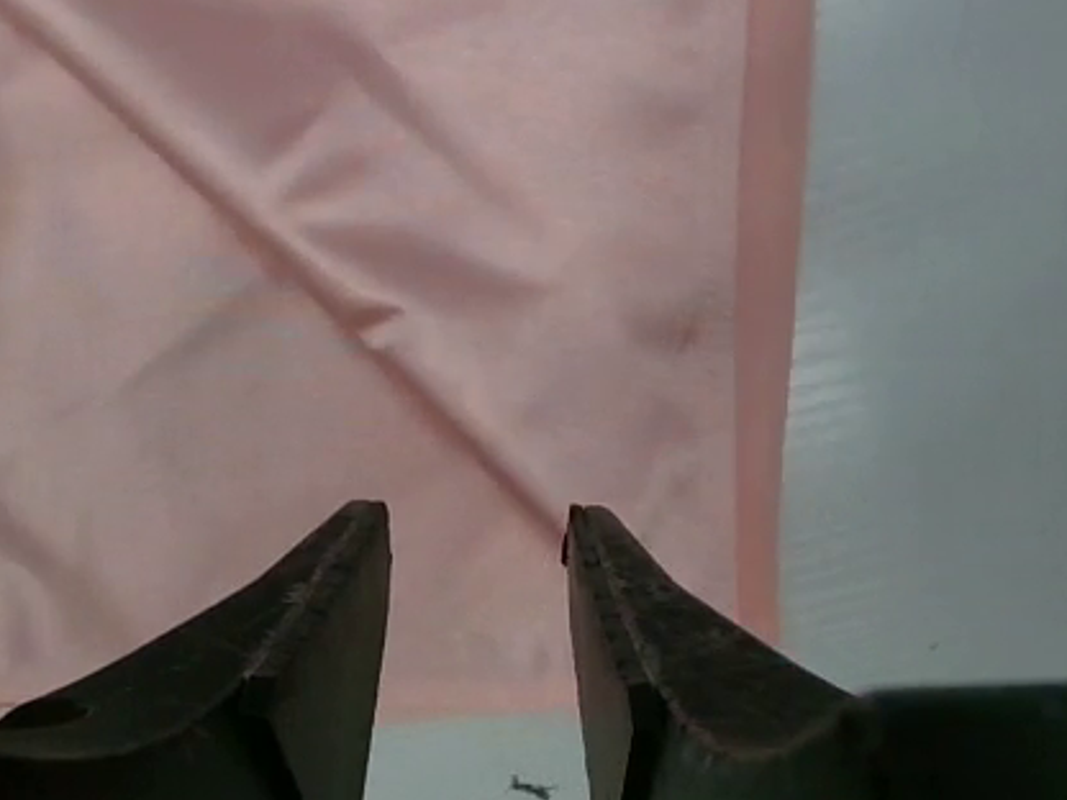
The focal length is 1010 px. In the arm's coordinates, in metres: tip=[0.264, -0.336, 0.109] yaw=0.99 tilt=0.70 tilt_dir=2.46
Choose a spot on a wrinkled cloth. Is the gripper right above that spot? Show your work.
Wrinkled cloth: at (196, 167)
Going straight down, the gripper lands at: (456, 404)
Error right in the image ≈ -0.057 m
Error up in the image ≈ 0.056 m
Image right, in the arm's axes = (cos(yaw), sin(yaw)) = (cos(0.99), sin(0.99)) = (0.549, 0.836)
Image up, in the arm's axes = (-sin(yaw), cos(yaw)) = (-0.836, 0.549)
Move = error right · image right + error up · image up = -0.057 · (0.549, 0.836) + 0.056 · (-0.836, 0.549) = (-0.078, -0.017) m
Target = tip + move = (0.264, -0.336) + (-0.078, -0.017) = (0.186, -0.353) m
Distance to move = √((-0.078)² + (-0.017)²) = 0.080 m
Lined up (within 0.02 m)? 0.080 ≥ 0.02, so no
